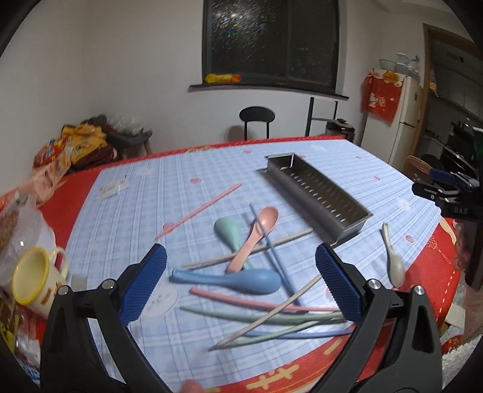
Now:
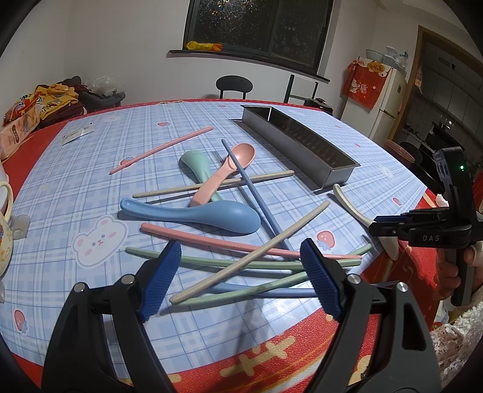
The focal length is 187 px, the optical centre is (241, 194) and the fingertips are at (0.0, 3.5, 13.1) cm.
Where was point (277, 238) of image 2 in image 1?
[293, 297]
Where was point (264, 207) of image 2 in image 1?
[284, 269]
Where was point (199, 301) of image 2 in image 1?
[236, 343]
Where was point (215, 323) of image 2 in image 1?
[245, 355]
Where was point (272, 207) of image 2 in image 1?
[291, 268]
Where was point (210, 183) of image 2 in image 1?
[242, 253]
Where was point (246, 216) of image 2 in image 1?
[270, 280]
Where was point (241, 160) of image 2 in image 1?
[266, 225]
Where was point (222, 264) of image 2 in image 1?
[251, 317]
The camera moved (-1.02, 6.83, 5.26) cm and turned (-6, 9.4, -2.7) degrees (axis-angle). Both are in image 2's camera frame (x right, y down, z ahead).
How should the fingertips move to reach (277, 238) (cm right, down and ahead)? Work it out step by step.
In image 1: (293, 297)
Lens distortion: too large to triangulate
Estimated depth ≈ 16.4 cm
Right of the camera ≈ 3.3 cm
Down from the camera ≈ 4.0 cm
Offset = (right, down, depth) - fingertips = (3.3, 4.0, 16.4) - (0.0, 3.5, 13.1) = (3.3, 0.5, 3.3) cm
If I closed now, would that point be between the fingertips? no
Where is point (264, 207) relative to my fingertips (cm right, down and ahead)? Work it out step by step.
In image 1: (284, 269)
Lens distortion: too large to triangulate
Estimated depth ≈ 20.2 cm
Right of the camera = (x - centre x) · depth / focal length = (264 - 241) · 20.2 / 187 = 2.5 cm
Down from the camera = (y - centre y) · depth / focal length = (207 - 194) · 20.2 / 187 = 1.4 cm
Offset = (right, down, depth) - fingertips = (2.5, 1.4, 20.2) - (0.0, 3.5, 13.1) = (2.5, -2.1, 7.1) cm
If I closed now, would that point be between the fingertips? no
